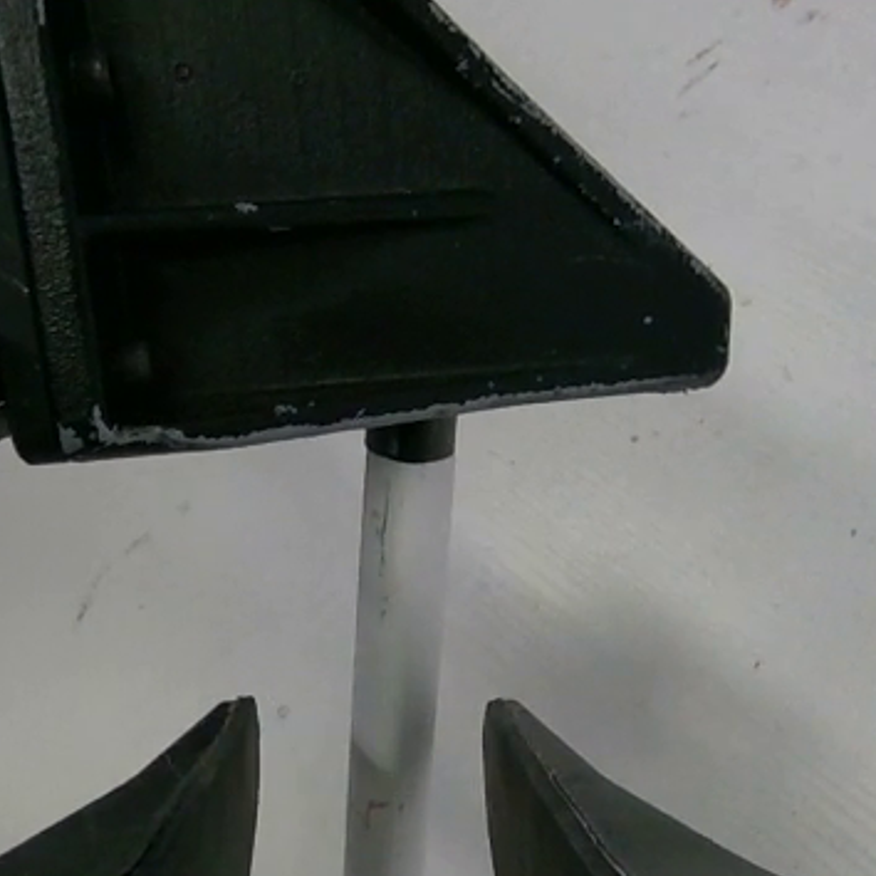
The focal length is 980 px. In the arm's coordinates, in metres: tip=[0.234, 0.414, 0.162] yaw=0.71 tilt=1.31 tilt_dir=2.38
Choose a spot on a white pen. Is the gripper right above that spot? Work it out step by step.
White pen: pixel (409, 501)
Where the gripper would land: (563, 829)
Offset right in the picture ≈ 0.018 m, ignoring height (the point only appears left of the landing spot because of the viewpoint)
Offset up in the picture ≈ 0.013 m
Picture right, in the arm's axes = (cos(yaw), sin(yaw)) = (cos(0.71), sin(0.71)) = (0.758, 0.652)
Picture up, in the arm's axes = (-sin(yaw), cos(yaw)) = (-0.652, 0.758)
Move = offset right × picture right + offset up × picture up = 0.018 × (0.758, 0.652) + 0.013 × (-0.652, 0.758) = (0.005, 0.022) m
Target = tip + move = (0.234, 0.414) + (0.005, 0.022) = (0.239, 0.436) m
Length of the move = √(0.005² + 0.022²) = 0.023 m
Lined up (within 0.02 m)? 0.023 ≥ 0.02, so no
